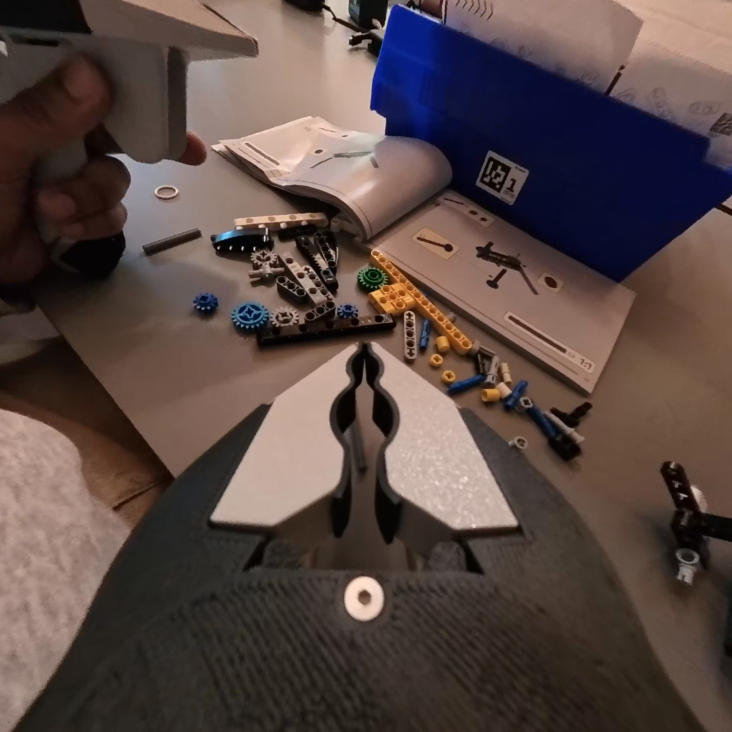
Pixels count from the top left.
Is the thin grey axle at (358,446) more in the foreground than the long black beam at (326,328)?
yes

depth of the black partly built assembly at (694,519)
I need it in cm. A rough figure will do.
Its depth is about 15 centimeters.

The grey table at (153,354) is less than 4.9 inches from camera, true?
no

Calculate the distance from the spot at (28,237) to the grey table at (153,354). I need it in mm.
Approximately 94 millimeters.

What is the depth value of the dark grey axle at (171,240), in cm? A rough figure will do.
I'd estimate 23 centimeters.

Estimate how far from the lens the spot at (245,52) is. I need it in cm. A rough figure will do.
Estimated at 16 centimeters.

